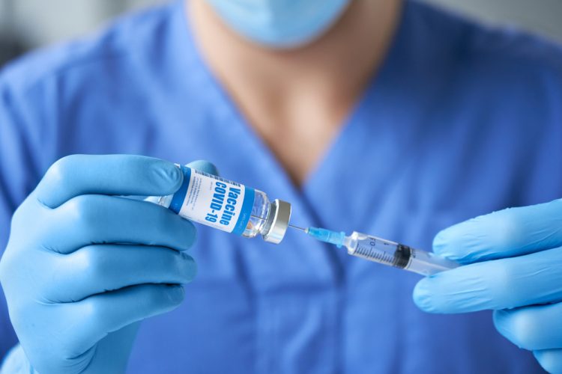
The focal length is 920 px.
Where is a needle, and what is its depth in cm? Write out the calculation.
Pixel: (289, 225)
Edge pixels: (249, 215), (307, 230)
Size in the image = sqrt((307 - 249)^2 + (230 - 215)^2) = 60 px
Actual size ≈ 2.7 cm
Depth = focal length * actual size / size in the image = 920 * 2.7 / 60 = 41.4 cm
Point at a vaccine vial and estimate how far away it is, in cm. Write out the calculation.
Pixel: (227, 206)
Edge pixels: (147, 198), (287, 224)
Size in the image = sqrt((287 - 147)^2 + (224 - 198)^2) = 142 px
Actual size ≈ 5.9 cm
Depth = focal length * actual size / size in the image = 920 * 5.9 / 142 = 38.2 cm
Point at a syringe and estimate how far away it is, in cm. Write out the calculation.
Pixel: (384, 250)
Edge pixels: (289, 225), (458, 265)
Size in the image = sqrt((458 - 289)^2 + (265 - 225)^2) = 174 px
Actual size ≈ 8.0 cm
Depth = focal length * actual size / size in the image = 920 * 8.0 / 174 = 42.3 cm
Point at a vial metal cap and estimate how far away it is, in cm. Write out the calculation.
Pixel: (277, 221)
Edge pixels: (272, 242), (282, 200)
Size in the image = sqrt((282 - 272)^2 + (242 - 200)^2) = 43 px
Actual size ≈ 1.9 cm
Depth = focal length * actual size / size in the image = 920 * 1.9 / 43 = 40.7 cm
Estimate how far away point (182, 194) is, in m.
0.382
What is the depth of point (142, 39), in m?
0.542
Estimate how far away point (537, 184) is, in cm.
52.2
